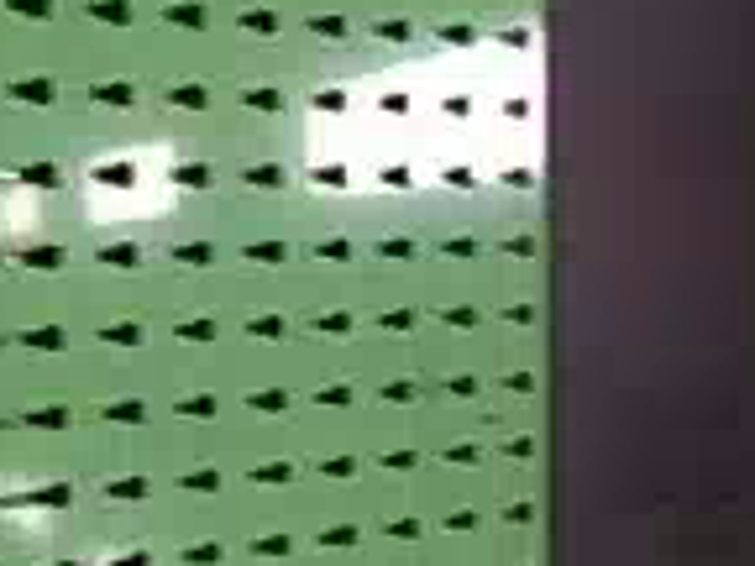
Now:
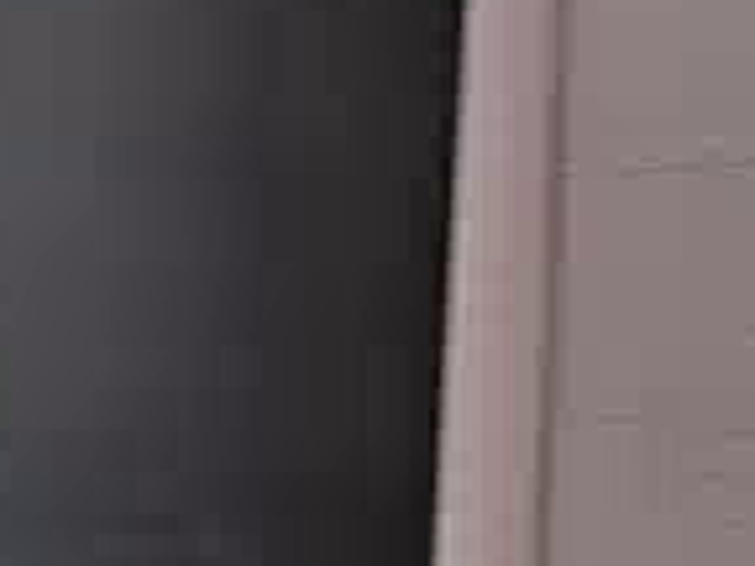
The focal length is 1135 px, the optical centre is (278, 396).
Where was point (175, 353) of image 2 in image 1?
[727, 331]
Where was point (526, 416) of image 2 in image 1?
out of view
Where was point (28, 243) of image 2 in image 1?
[597, 232]
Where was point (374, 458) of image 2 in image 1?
out of view
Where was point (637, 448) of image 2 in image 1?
out of view
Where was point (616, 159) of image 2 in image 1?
out of view
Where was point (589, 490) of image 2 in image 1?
out of view
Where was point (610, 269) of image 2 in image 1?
out of view
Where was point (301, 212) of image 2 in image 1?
out of view
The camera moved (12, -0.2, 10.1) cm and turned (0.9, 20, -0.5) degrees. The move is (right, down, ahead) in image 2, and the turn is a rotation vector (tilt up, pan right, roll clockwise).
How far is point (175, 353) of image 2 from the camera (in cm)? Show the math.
Same point in image 1: (727, 331)
Lens distortion: small
Corrected for the turn = (727, 331) rotated by (-0.9, -20, 0.5) degrees = (310, 355)
Shift in x = 310 - 175 = 135 px
Pixels from centre = 310 - 278 = 32 px
Depth = (focal length × move right - pixels from centre × move ahead) / shift = (1135 × 12 - 32 × 10.1) / 135 = (13620 - 323.2) / 135 = 13296.8 / 135 = 98.5 cm
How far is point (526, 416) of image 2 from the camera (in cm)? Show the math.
Same point in image 1: out of view, so can't triangulate
Estimated depth ≈ 139.3 cm
